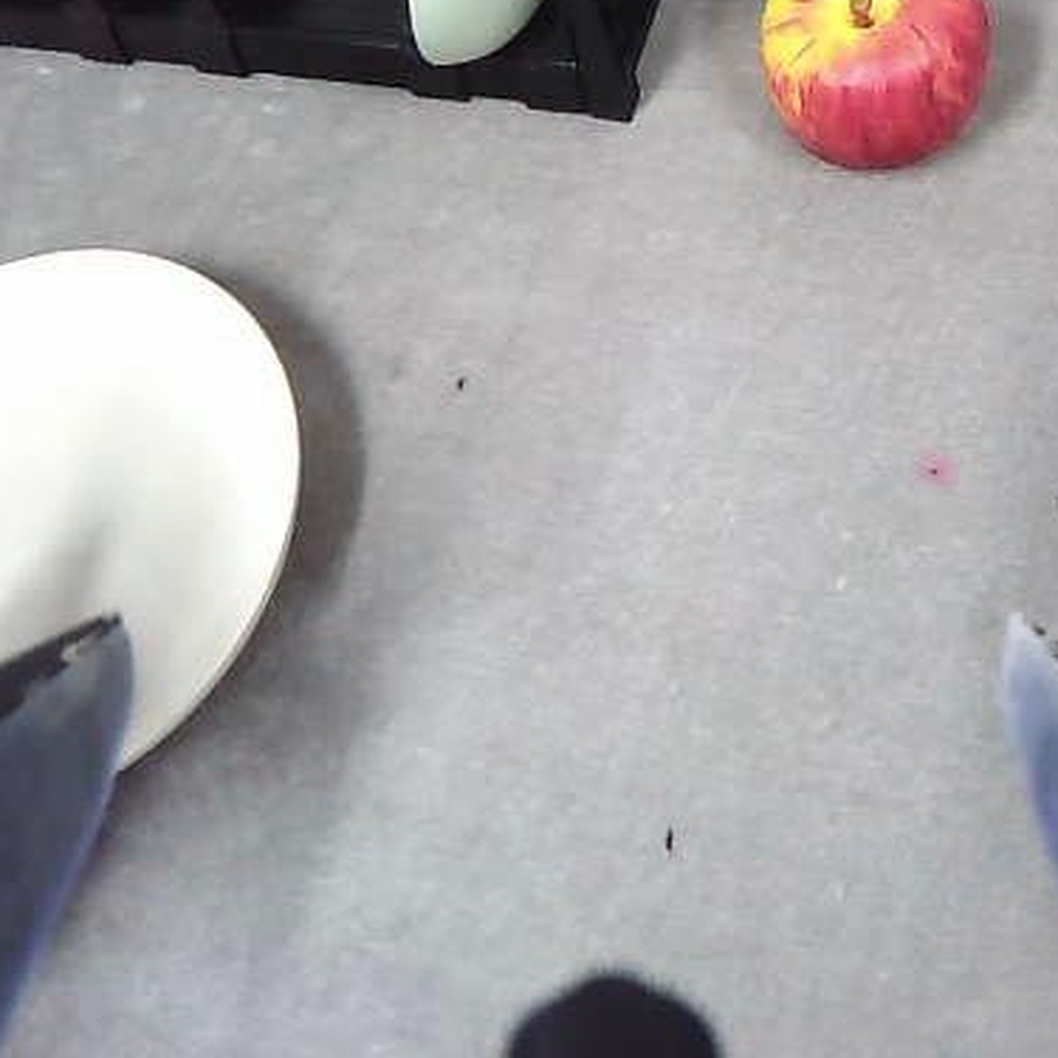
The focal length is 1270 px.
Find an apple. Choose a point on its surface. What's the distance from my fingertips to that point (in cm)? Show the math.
Where the fingertips would meet: pixel (596, 650), depth ≈ 13.4 cm
Apple: pixel (873, 12), depth ≈ 38.7 cm
Forward = object depth − fingertip depth = 38.7 − 13.4 = 25.3 cm
Right of the fingertips ≈ 8.4 cm
Down from the fingertips ≈ -14.5 cm
Total distance = √(forward² + right² + down²) = √(25.3² + 8.4² + (-14.5)²) = 30.3 cm
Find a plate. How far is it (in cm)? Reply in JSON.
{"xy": [57, 450], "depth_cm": 45.3}
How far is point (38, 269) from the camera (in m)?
0.47
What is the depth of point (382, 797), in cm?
37.5
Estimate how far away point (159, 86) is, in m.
0.53
